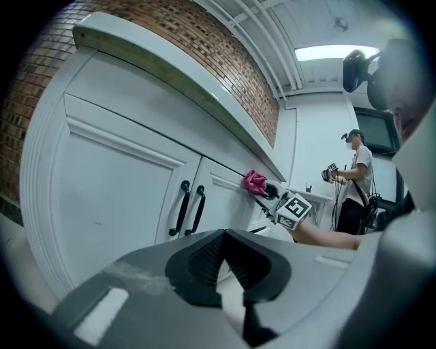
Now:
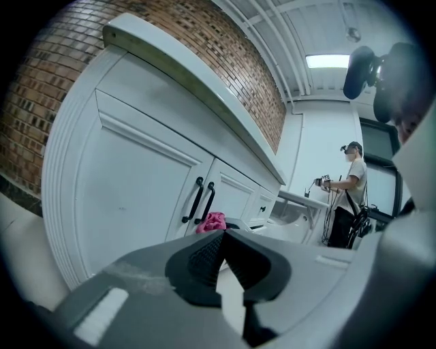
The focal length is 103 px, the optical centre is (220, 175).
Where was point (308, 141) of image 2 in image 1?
[305, 135]
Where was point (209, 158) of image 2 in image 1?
[195, 158]
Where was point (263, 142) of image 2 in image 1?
[257, 135]
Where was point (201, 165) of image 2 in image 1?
[186, 166]
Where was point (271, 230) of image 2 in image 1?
[274, 230]
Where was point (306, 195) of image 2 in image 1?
[308, 190]
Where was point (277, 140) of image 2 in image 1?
[273, 137]
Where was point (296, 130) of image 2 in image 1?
[291, 125]
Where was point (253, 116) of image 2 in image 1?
[246, 112]
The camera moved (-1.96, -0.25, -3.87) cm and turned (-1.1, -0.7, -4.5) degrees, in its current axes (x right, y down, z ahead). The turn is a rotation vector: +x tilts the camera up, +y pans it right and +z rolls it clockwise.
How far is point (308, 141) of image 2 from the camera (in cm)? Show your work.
Same point in image 1: (305, 135)
Lens distortion: too large to triangulate
Depth ≈ 139.3 cm
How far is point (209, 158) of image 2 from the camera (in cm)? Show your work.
Same point in image 1: (195, 158)
Lens distortion: small
With the camera's turn undone = (195, 158) rotated by (1.1, 0.7, 4.5) degrees = (198, 154)
Parallax in x = 198 - 209 = -11 px
Pixels from centre = 198 - 220 = -22 px
Depth = (focal length × move right - pixels from centre × move ahead) / parallax = (103 × (-1.96) - (-22) × (-3.87)) / (-11) = (-201.88 - 85.14) / (-11) = -287.02 / (-11) = 26.1 cm
